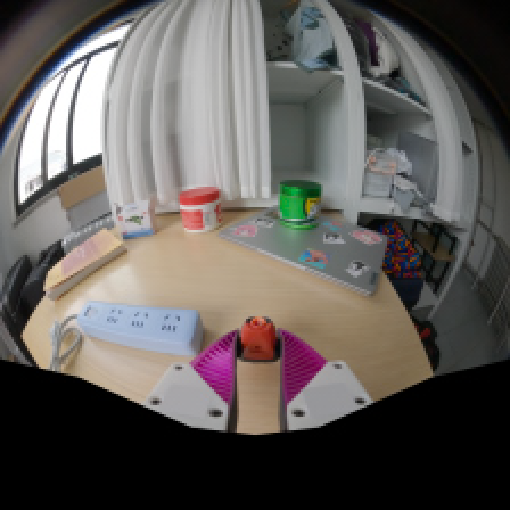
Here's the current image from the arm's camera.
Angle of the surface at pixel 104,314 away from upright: 86°
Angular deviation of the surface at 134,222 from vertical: 8°
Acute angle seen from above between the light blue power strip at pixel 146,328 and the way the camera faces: 90°
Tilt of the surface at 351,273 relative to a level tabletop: 1°
